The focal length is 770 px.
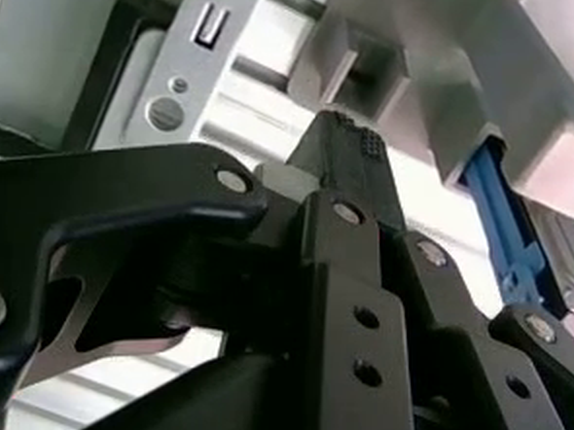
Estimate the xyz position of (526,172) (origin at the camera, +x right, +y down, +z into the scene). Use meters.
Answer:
(0.073, -0.013, 0.235)

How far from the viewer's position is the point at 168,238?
0.105m

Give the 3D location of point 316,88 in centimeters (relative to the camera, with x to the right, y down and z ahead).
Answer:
(1.4, -6.1, 37.1)

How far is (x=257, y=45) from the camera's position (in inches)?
14.42

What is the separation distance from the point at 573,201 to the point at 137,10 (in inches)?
5.65

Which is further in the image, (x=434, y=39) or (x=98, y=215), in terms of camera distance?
(x=434, y=39)

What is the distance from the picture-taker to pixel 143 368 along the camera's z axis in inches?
18.75

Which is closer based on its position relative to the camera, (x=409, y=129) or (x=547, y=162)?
(x=547, y=162)

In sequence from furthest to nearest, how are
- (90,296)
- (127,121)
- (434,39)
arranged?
(434,39), (127,121), (90,296)

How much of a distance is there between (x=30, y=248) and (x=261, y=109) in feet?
1.002

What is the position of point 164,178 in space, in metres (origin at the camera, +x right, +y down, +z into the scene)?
(-0.017, -0.005, 0.108)

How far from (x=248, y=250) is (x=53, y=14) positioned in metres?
0.117

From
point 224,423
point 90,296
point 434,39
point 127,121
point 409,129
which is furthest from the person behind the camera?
point 409,129

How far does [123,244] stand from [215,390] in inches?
1.02

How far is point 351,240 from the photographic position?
4.58 inches

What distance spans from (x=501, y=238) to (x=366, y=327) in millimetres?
216

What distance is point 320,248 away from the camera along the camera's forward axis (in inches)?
4.32

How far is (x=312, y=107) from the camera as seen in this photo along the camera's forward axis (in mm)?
376

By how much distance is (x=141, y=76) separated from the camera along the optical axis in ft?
0.636

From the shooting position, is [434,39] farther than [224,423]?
Yes

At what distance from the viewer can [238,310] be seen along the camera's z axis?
0.113m

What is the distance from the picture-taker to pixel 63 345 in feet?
0.325
